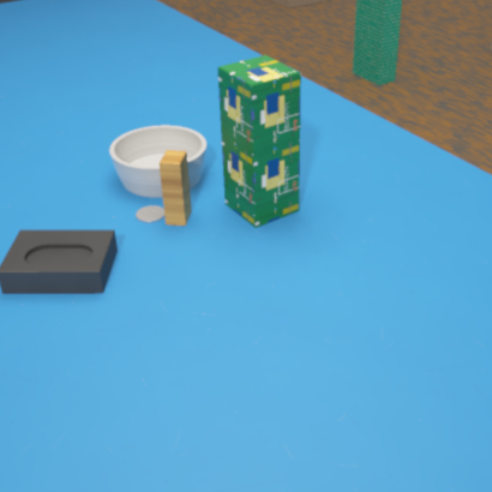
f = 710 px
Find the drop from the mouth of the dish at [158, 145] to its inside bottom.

2.5 centimetres.

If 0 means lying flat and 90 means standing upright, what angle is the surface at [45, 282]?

90 degrees.

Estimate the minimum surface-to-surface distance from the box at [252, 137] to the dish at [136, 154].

3.5 centimetres.

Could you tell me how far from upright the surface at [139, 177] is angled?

10 degrees.

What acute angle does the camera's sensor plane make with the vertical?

35 degrees.

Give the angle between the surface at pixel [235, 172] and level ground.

90 degrees.

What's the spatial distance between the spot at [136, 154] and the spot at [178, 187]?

11.9 centimetres.

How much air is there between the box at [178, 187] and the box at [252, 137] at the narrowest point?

2.9 centimetres.

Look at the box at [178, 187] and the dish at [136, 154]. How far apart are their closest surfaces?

1.8 centimetres.

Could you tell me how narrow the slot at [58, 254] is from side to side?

2.6 centimetres.

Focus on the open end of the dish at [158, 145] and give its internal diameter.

7.6 centimetres.

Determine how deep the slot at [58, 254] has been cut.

0.4 centimetres.

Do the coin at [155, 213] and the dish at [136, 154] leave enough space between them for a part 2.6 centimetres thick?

Nope.

